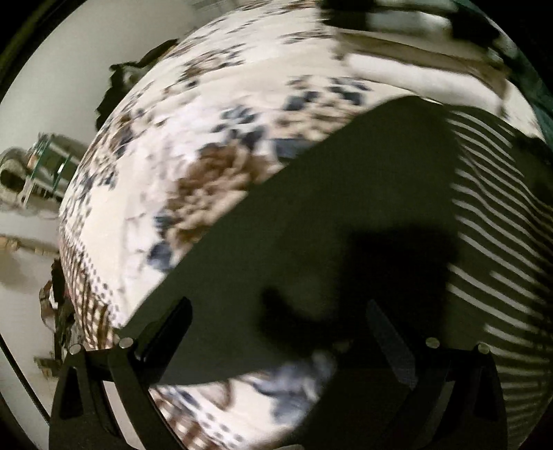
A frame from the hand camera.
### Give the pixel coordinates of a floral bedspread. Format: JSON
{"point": [166, 145]}

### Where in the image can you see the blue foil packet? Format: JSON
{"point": null}

